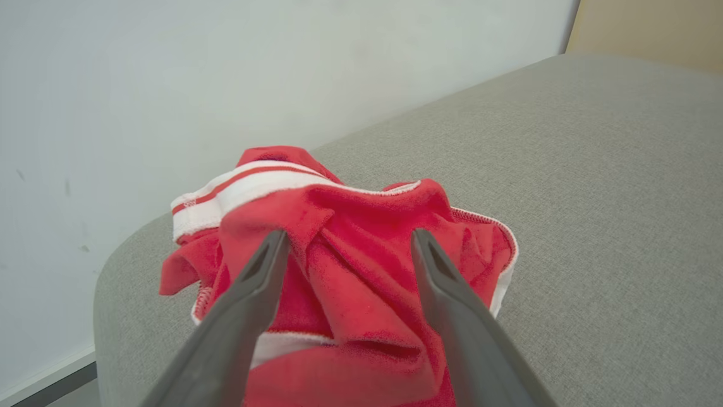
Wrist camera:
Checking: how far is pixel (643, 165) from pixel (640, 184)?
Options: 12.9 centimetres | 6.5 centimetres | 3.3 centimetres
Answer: 3.3 centimetres
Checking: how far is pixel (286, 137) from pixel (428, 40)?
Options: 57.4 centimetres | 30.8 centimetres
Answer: 30.8 centimetres
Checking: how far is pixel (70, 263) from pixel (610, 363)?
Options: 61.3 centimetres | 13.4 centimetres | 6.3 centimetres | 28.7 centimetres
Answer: 61.3 centimetres
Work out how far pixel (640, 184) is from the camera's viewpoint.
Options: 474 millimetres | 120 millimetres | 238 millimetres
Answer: 238 millimetres
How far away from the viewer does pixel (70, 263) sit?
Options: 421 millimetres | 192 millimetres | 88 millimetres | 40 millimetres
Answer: 421 millimetres
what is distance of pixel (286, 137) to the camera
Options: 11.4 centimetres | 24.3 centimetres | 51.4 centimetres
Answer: 51.4 centimetres
